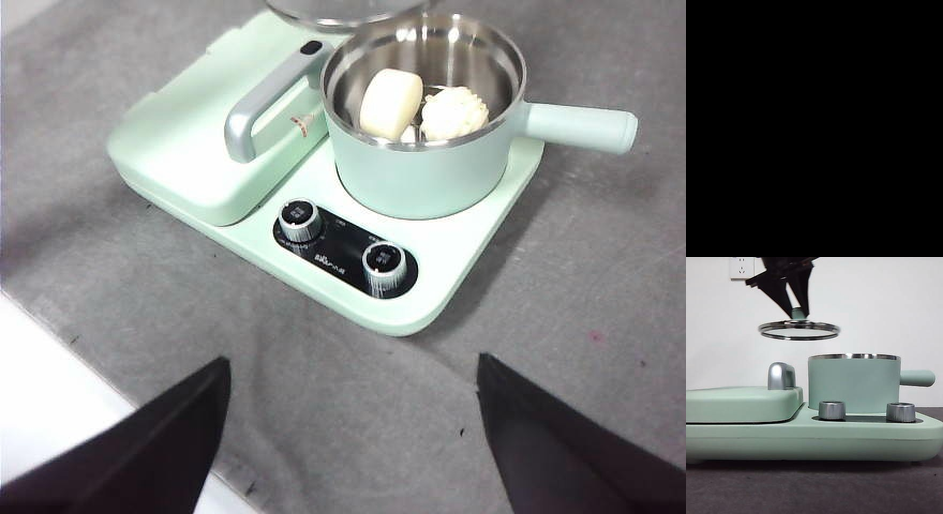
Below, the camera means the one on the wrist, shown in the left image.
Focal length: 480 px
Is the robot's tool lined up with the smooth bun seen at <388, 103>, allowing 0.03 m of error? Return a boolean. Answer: false
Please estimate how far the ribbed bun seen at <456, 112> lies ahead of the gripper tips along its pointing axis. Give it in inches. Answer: To be level with the ribbed bun seen at <456, 112>, the gripper must still advance 11.0 in.
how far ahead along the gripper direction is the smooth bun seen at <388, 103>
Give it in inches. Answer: The gripper's remaining advance to be level with the smooth bun seen at <388, 103> is 11.9 in.
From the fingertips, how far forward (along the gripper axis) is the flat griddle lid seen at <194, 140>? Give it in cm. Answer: To be level with the flat griddle lid seen at <194, 140>, the gripper must still advance 34.0 cm.
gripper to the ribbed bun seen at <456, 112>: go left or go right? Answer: With the gripper as reference, the ribbed bun seen at <456, 112> sits to the right.
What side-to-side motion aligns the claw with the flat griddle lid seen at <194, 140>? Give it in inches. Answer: The left/right gap between the gripper fingers and the flat griddle lid seen at <194, 140> measures 5.6 in left.
